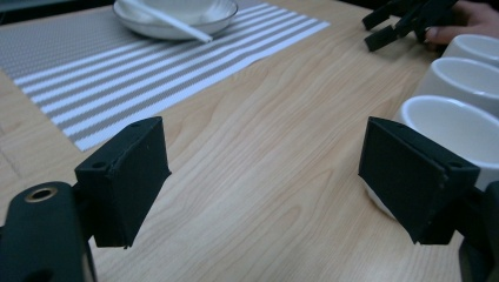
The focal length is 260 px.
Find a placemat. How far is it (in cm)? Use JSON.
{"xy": [101, 75], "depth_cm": 28.5}
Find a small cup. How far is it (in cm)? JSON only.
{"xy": [476, 47], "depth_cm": 25.5}
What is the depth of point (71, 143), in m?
0.208
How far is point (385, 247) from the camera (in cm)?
16.4
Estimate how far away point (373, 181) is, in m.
0.094
